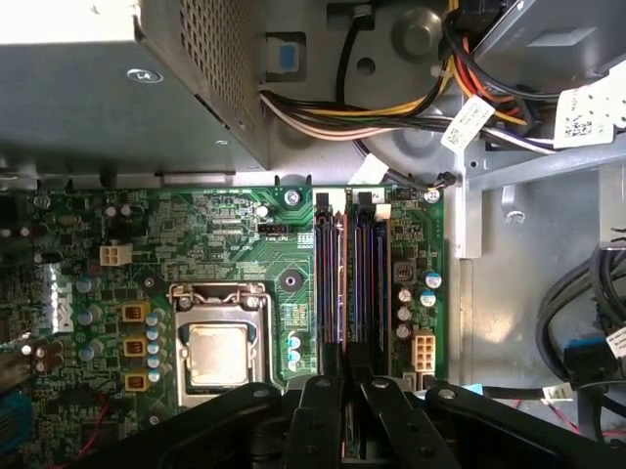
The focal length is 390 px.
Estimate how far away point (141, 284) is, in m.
0.20
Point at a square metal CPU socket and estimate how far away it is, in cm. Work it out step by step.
Location: (211, 342)
Opposite edges: (217, 323), (218, 386)
Span in pixels = sqrt((218 - 217)^2 + (386 - 323)^2) = 63 px
True span: about 3.3 cm
Depth = focal length * true span / span in pixels = 390 * 3.3 / 63 = 20.4 cm
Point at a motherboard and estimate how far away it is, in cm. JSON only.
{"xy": [151, 300], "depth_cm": 20.3}
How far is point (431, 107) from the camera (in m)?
0.20
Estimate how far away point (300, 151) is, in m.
0.21
